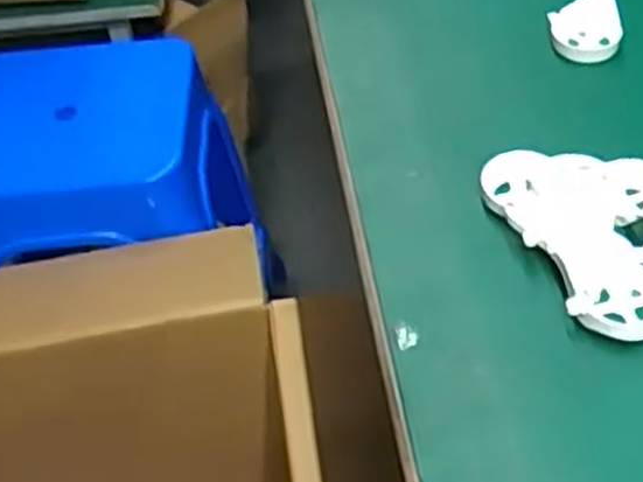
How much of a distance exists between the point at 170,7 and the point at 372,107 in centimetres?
102.7

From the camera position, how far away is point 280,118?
149.2cm

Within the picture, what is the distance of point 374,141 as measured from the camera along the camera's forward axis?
0.54 m

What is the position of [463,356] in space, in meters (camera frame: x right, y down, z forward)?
(0.068, 0.055, 0.416)

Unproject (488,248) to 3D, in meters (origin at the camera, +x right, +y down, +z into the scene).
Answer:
(0.089, 0.004, 0.465)

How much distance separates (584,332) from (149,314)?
520 mm

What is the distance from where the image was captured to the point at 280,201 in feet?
4.88

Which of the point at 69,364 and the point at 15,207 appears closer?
the point at 69,364

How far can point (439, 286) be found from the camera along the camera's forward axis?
0.45 m

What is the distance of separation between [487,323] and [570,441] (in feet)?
0.25

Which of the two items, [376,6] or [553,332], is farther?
[376,6]

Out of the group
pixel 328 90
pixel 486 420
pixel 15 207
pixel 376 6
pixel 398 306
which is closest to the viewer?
pixel 486 420

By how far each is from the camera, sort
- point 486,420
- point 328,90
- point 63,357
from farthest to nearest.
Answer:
1. point 63,357
2. point 328,90
3. point 486,420

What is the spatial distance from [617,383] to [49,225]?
760 mm

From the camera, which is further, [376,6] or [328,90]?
[376,6]

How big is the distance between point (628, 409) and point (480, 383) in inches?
2.64

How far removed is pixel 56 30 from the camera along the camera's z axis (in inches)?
46.43

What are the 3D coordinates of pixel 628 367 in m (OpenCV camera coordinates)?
(0.143, 0.059, 0.401)

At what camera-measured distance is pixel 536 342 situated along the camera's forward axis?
415mm

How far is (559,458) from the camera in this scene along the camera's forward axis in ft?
1.22

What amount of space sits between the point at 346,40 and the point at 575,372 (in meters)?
0.32

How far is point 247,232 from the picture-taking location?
102.9 cm

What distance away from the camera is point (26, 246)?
1.02m
